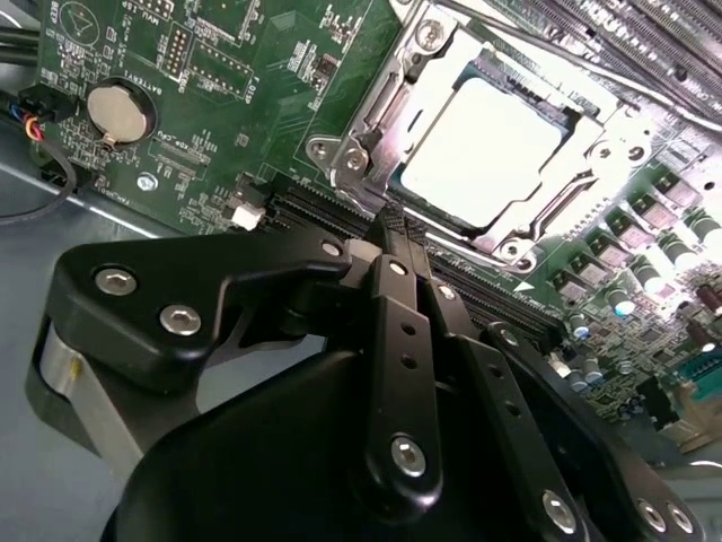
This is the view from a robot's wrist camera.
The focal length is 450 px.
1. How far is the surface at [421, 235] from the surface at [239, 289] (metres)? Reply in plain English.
The actual distance between the surface at [421, 235] and the surface at [239, 289] is close to 0.079 metres.
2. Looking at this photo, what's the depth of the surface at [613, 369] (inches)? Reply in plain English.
Looking through the camera, the surface at [613, 369] is about 8.5 inches away.
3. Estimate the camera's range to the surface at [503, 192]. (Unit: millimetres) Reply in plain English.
From where the picture was taken, the surface at [503, 192] is about 156 millimetres away.
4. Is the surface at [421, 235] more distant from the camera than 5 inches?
Yes.
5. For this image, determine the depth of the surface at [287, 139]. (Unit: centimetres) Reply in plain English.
The depth of the surface at [287, 139] is 15.9 centimetres.
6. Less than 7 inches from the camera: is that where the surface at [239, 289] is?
Yes.
